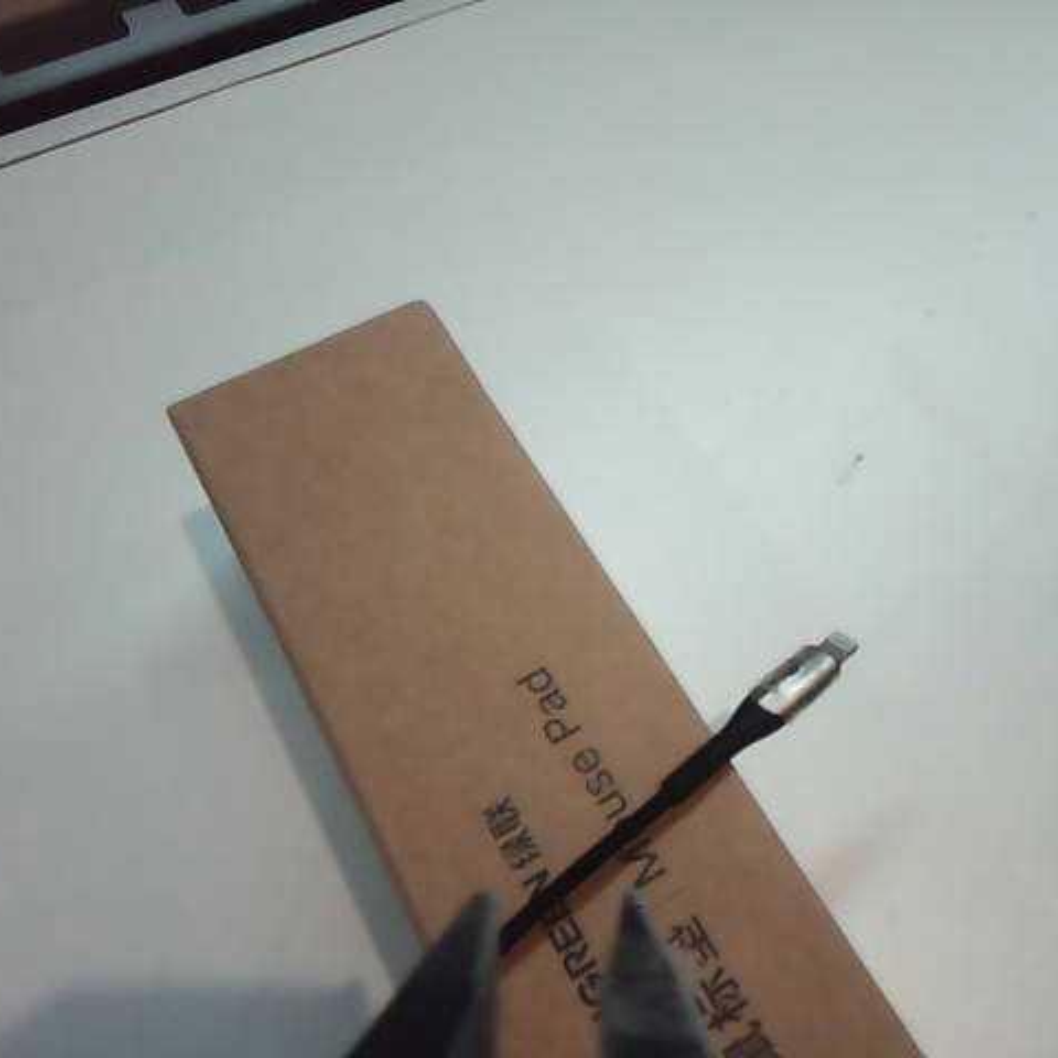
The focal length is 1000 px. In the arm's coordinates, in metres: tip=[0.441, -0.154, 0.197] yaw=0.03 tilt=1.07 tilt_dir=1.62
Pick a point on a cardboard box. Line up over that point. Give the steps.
Cardboard box: pixel (501, 710)
Going straight down, the gripper lands at: (608, 1039)
Gap right in the image ≈ -0.023 m
Gap up in the image ≈ 0.057 m
Image right, in the arm's axes = (cos(yaw), sin(yaw)) = (cos(0.03), sin(0.03)) = (1.000, 0.030)
Image up, in the arm's axes = (-sin(yaw), cos(yaw)) = (-0.030, 1.000)
Move = gap right · image right + gap up · image up = -0.023 · (1.000, 0.030) + 0.057 · (-0.030, 1.000) = (-0.025, 0.056) m
Goal = tip + move = (0.441, -0.154) + (-0.025, 0.056) = (0.416, -0.098) m
Distance to move = √((-0.025)² + 0.056²) = 0.061 m
Lined up before the move (within 0.02 m)? 0.061 ≥ 0.02, so no
